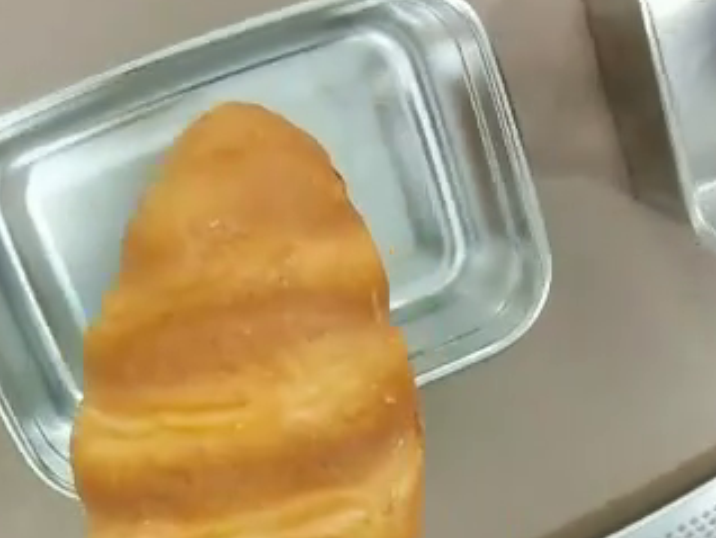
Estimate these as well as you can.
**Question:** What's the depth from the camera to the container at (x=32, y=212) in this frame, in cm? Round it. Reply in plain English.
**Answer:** The container at (x=32, y=212) sits about 27 cm away.

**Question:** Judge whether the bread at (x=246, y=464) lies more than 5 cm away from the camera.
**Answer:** yes

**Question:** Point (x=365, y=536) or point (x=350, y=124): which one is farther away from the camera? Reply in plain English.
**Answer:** The more distant is point (x=350, y=124).

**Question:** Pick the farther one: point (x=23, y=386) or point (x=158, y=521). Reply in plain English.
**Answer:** Point (x=23, y=386) is the farther one.

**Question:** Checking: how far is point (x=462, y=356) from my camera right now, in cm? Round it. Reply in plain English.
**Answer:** Looks like 27 cm.

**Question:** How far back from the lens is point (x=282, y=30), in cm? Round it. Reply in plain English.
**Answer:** Roughly 25 cm.

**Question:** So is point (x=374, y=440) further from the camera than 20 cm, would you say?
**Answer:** no

